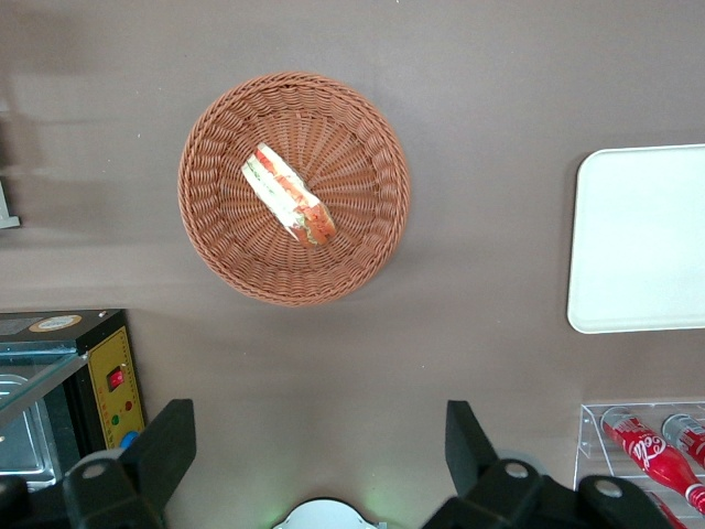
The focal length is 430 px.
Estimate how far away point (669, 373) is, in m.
0.658
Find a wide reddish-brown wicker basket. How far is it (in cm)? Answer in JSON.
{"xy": [316, 121], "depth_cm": 56.3}
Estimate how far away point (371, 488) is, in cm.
71.5
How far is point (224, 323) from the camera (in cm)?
64.4
